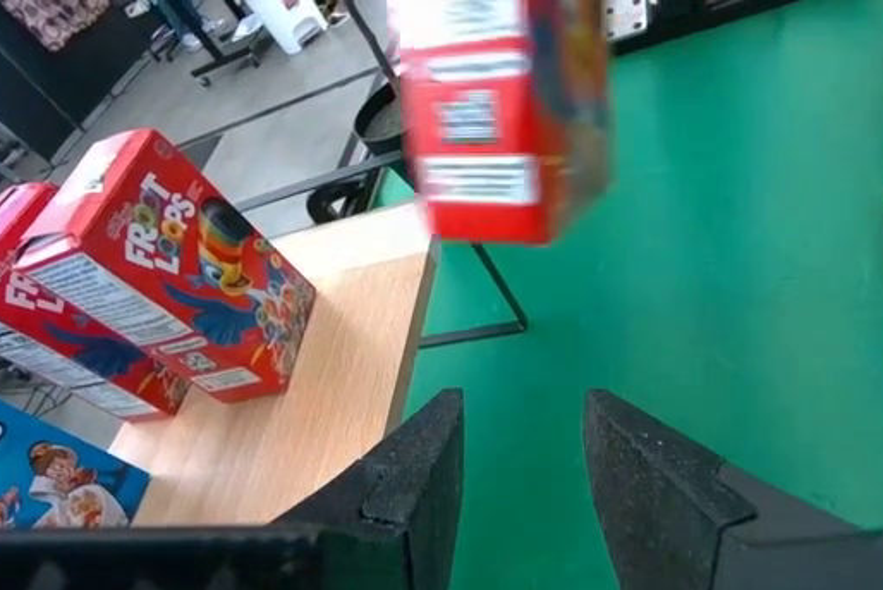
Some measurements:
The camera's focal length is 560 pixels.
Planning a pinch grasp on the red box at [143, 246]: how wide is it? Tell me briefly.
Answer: 3.1 inches or so.
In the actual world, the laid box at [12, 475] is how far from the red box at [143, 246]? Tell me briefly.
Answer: About 4.5 inches.
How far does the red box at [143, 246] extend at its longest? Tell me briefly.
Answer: Around 5.0 inches long.
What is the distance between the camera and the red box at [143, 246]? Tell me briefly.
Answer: Roughly 9.1 inches.
